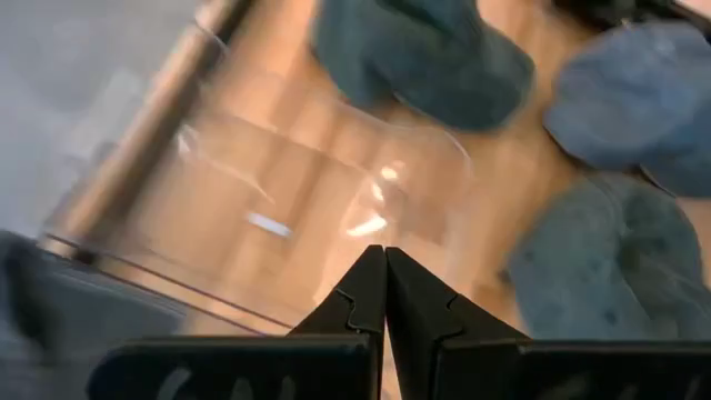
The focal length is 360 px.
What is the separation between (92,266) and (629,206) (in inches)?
18.77

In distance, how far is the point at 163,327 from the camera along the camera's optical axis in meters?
0.296

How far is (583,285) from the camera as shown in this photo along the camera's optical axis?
0.294 m

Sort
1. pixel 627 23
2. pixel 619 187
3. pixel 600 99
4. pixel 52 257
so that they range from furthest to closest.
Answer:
1. pixel 627 23
2. pixel 600 99
3. pixel 619 187
4. pixel 52 257

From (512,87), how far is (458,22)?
0.096 meters

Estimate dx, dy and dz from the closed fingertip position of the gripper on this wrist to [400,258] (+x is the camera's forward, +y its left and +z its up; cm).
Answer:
(-1.5, -0.1, 0.5)

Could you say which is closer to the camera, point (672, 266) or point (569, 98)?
point (672, 266)

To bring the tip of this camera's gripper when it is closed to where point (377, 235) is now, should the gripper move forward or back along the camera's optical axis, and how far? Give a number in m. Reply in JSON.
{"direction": "forward", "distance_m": 0.242}

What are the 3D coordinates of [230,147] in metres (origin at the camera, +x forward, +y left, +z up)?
(0.346, 0.123, 0.054)

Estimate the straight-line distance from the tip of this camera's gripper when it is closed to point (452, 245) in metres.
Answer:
0.270

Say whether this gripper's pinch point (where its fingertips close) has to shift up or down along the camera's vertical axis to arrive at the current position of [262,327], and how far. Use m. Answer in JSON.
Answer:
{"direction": "down", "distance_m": 0.088}

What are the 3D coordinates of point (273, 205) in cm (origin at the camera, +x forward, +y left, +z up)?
(34.0, 7.9, -0.2)

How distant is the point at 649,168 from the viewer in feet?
1.312

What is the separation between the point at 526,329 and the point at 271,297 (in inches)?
9.78

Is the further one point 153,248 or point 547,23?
point 547,23

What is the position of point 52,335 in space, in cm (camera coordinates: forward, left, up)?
(27.8, 23.8, -10.3)

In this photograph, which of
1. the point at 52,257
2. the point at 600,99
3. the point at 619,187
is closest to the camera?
the point at 52,257

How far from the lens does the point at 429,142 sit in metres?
0.389

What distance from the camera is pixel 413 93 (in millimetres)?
363

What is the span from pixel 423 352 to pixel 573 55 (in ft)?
1.728

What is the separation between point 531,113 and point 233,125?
33.7 cm

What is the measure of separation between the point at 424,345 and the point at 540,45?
0.504 meters

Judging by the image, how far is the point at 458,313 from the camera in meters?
0.066

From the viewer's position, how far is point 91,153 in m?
0.323

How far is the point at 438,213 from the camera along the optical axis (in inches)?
14.56

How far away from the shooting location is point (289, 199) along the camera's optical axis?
34.4cm
